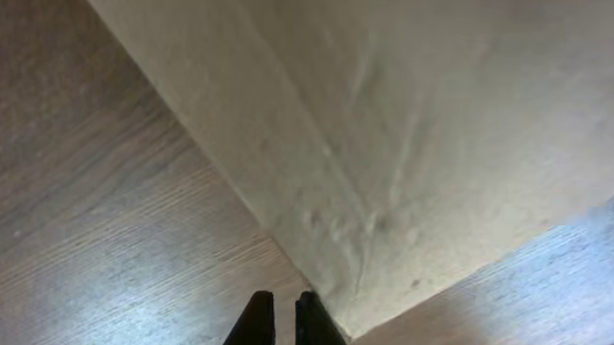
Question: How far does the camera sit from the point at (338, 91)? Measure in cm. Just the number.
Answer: 18.2

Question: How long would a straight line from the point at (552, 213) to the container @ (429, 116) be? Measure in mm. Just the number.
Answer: 109

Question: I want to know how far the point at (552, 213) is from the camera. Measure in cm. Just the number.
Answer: 23.4

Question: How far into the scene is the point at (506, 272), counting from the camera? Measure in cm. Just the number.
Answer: 24.7

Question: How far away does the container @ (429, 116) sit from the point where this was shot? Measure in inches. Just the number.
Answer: 7.7

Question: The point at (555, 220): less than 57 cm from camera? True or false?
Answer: True

